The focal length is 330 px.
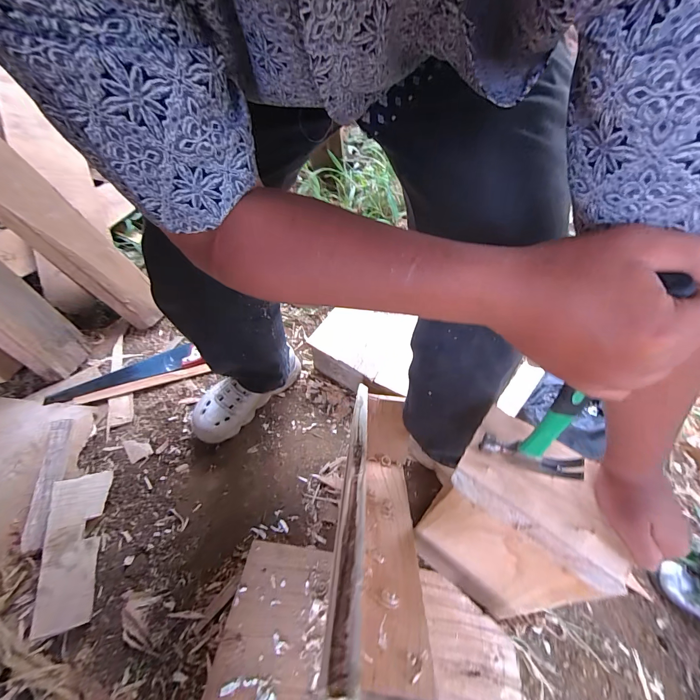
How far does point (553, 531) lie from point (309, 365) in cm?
61.3

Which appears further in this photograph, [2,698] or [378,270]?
[2,698]

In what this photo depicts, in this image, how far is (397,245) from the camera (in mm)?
212

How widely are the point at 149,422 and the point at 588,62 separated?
85.7 centimetres

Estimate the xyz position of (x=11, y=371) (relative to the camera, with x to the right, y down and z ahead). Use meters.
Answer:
(-0.857, 0.054, 0.833)

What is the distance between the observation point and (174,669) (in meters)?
0.485

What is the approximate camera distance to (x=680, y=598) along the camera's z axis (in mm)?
625

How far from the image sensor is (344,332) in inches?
30.80

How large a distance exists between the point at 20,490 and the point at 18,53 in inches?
29.93

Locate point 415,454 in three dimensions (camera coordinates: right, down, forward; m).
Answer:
(0.141, 0.225, 0.711)

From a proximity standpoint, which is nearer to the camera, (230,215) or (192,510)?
(230,215)

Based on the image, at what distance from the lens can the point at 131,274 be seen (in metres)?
0.903

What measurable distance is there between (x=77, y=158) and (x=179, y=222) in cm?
145.5

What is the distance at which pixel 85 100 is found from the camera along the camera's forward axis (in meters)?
0.165

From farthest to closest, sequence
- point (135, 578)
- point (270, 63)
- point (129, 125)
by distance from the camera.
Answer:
1. point (135, 578)
2. point (270, 63)
3. point (129, 125)

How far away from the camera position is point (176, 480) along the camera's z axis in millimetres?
654

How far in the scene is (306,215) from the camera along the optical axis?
0.733 ft

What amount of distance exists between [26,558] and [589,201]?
0.858 meters

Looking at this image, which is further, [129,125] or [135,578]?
[135,578]

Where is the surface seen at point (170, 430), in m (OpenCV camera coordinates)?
(-0.395, 0.177, 0.723)

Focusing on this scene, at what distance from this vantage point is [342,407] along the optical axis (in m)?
0.787

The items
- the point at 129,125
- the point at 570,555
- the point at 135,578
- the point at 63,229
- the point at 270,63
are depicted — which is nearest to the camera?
the point at 129,125

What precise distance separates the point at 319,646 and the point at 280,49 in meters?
0.580
